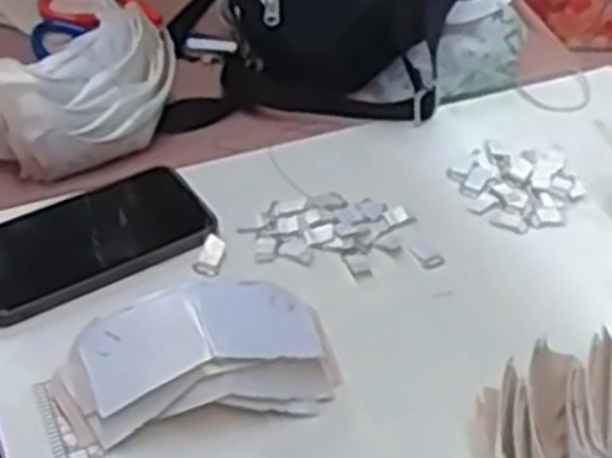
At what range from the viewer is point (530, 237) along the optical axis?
2.248 feet

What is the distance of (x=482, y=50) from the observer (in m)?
0.783

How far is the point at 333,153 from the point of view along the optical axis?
0.728 meters

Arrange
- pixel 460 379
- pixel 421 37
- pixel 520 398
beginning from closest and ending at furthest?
pixel 520 398 → pixel 460 379 → pixel 421 37

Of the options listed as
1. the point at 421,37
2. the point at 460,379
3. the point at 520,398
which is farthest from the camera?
the point at 421,37

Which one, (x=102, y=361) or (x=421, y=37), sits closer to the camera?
(x=102, y=361)

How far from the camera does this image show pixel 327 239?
26.20 inches

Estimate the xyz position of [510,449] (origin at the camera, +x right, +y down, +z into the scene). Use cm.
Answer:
(10.0, 10.8, 49.7)

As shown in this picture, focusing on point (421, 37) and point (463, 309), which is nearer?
point (463, 309)

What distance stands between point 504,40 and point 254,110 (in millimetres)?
203

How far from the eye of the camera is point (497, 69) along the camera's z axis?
792mm

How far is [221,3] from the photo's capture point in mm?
891

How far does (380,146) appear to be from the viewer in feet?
2.416

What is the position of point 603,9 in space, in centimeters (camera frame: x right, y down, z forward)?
(28.2, -20.8, 95.9)

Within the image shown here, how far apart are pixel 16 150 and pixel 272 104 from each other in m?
0.206

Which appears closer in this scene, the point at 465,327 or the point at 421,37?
the point at 465,327

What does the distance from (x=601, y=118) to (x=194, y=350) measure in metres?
0.405

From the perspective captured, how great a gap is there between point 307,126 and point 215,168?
8.7cm

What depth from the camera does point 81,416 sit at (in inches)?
21.57

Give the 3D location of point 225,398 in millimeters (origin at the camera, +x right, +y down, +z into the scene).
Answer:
(-43, 91, 543)

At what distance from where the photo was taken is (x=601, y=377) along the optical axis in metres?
0.538

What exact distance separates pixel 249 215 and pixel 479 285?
156 mm

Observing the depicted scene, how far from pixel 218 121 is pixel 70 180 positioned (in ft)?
0.419
